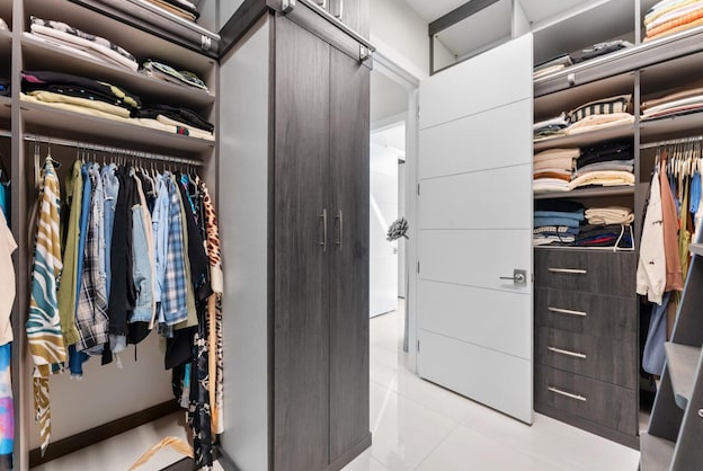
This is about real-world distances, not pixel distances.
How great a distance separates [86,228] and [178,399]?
1194 millimetres

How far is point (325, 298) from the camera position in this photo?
4.81ft

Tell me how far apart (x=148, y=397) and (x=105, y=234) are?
1.20 m

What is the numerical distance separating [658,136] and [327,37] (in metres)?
2.23

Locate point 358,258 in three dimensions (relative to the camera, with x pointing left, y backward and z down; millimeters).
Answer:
(-41, -1641, 128)

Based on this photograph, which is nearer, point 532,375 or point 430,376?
point 532,375

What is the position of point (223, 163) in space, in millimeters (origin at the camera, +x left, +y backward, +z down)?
(707, -1630, -396)

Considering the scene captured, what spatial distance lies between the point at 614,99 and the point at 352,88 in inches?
65.5

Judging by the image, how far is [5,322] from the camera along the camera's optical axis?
3.33ft

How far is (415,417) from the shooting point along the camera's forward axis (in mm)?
2009

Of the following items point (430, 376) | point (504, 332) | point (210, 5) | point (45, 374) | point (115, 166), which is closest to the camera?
point (45, 374)

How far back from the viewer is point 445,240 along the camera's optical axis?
236 centimetres

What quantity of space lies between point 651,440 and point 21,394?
7.17ft

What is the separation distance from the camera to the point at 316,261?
1428mm

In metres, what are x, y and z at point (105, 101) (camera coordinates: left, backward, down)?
(1.12, -1.34, -0.61)

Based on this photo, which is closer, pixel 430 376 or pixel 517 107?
pixel 517 107

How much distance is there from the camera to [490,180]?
82.6 inches

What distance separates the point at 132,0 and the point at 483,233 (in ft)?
7.70

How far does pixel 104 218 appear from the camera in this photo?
52.4 inches

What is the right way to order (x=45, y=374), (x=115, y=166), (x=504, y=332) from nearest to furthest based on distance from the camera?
(x=45, y=374), (x=115, y=166), (x=504, y=332)

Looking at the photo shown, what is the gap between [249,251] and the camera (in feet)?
4.60

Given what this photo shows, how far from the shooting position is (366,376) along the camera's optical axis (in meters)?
1.71

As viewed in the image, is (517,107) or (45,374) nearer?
(45,374)
